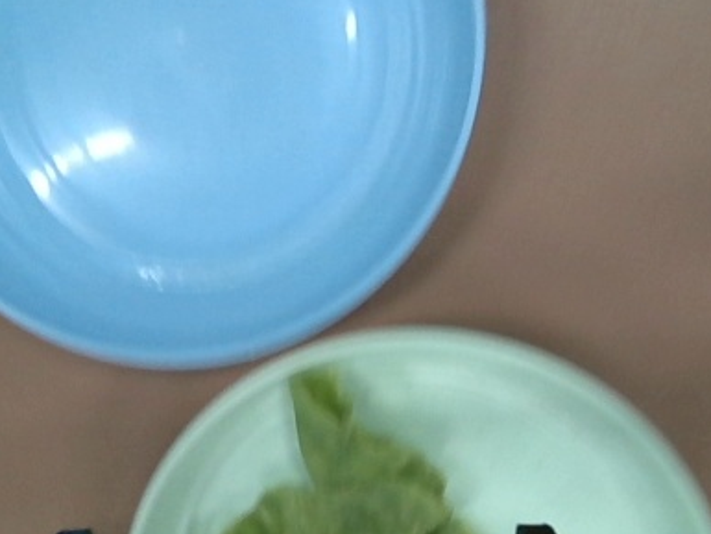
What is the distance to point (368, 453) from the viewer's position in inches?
8.53

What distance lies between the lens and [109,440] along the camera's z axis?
0.245 m

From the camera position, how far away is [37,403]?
0.248m

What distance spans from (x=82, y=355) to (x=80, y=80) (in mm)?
92

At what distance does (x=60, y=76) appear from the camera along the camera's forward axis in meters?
0.233

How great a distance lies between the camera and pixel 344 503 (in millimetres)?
217

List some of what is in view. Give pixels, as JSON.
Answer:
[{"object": "mint plate", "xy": [604, 479]}]

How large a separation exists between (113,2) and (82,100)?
33 mm

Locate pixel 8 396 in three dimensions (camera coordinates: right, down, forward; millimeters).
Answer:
(-122, 46, 250)

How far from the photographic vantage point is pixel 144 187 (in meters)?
0.233

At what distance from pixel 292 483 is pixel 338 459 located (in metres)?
0.019

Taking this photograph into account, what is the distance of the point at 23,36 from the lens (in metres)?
0.232

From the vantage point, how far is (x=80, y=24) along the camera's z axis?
0.230 metres

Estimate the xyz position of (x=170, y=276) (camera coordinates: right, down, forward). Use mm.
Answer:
(-60, 3, 234)
